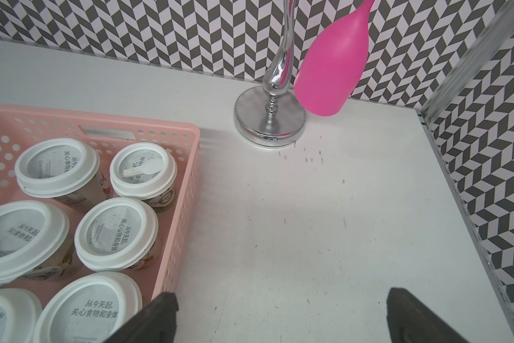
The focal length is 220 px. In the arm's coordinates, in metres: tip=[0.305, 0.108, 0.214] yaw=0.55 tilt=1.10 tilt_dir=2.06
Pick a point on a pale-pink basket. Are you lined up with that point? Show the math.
Pale-pink basket: at (15, 123)
Where the gripper would land, going straight down: (249, 326)
Offset right in the image ≈ -0.318 m
Offset up in the image ≈ 0.194 m
Image right, in the arm's axes = (cos(yaw), sin(yaw)) = (cos(0.55), sin(0.55)) = (0.853, 0.523)
Image up, in the arm's axes = (-sin(yaw), cos(yaw)) = (-0.523, 0.853)
Move = offset right × image right + offset up × image up = -0.318 × (0.853, 0.523) + 0.194 × (-0.523, 0.853) = (-0.373, -0.001) m
Goal = tip + move = (0.305, 0.108) + (-0.373, -0.001) = (-0.068, 0.107) m
Distance to move = √((-0.373)² + (-0.001)²) = 0.373 m
Lined up (within 0.02 m)? 0.373 ≥ 0.02, so no
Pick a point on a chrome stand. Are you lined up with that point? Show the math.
Chrome stand: at (268, 111)
Where the gripper would land, going straight down: (249, 326)
Offset right in the image ≈ 0.018 m
Offset up in the image ≈ 0.330 m
Image right, in the arm's axes = (cos(yaw), sin(yaw)) = (cos(0.55), sin(0.55)) = (0.853, 0.523)
Image up, in the arm's axes = (-sin(yaw), cos(yaw)) = (-0.523, 0.853)
Move = offset right × image right + offset up × image up = 0.018 × (0.853, 0.523) + 0.330 × (-0.523, 0.853) = (-0.157, 0.291) m
Goal = tip + move = (0.305, 0.108) + (-0.157, 0.291) = (0.148, 0.399) m
Distance to move = √((-0.157)² + 0.291²) = 0.331 m
Lined up (within 0.02 m)? 0.331 ≥ 0.02, so no
